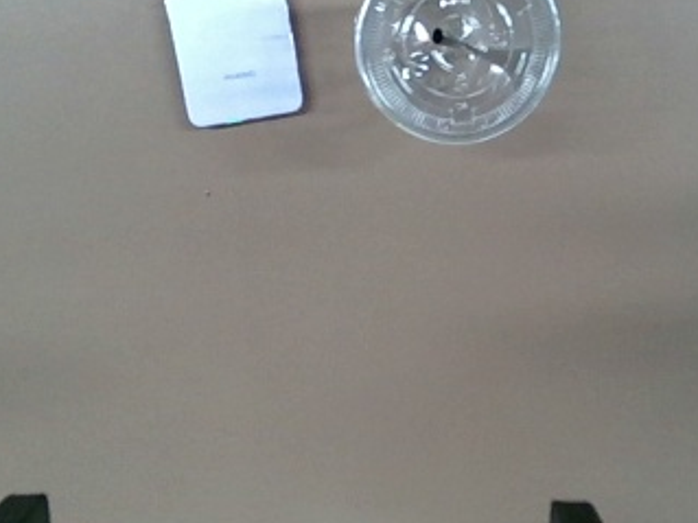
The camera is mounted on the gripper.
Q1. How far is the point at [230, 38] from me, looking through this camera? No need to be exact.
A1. Depth: 53 cm.

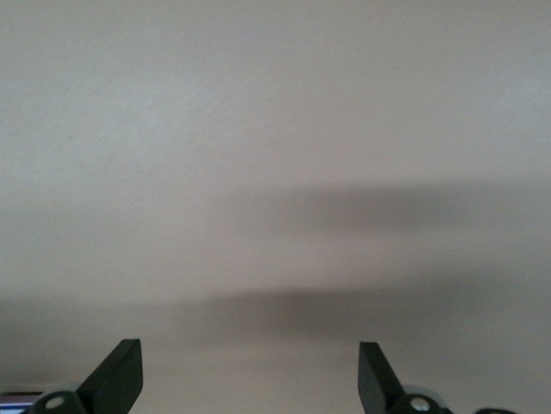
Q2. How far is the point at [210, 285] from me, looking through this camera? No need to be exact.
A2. Depth: 25 cm.

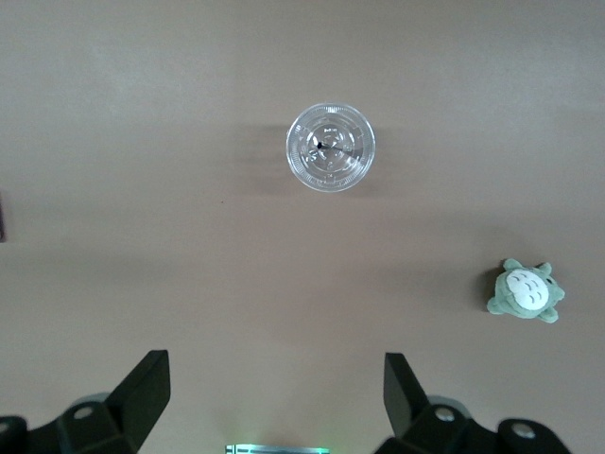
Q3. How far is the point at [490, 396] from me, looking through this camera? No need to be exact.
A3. Depth: 65 cm.

